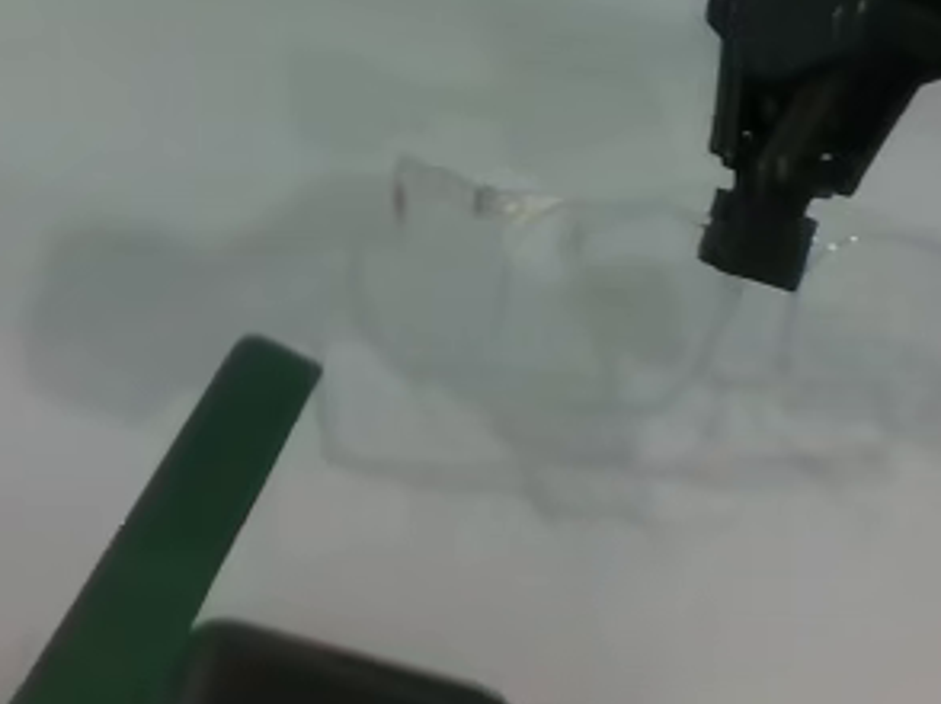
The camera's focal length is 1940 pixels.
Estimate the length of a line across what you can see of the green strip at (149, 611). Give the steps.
Physical size ≈ 1.6 cm
Endpoints: (92, 576), (187, 635)
Size in the image = √((187 - 92)² + (635 - 576)²) = 112 px
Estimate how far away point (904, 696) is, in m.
0.413
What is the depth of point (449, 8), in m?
0.801
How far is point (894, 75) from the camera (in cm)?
46.0
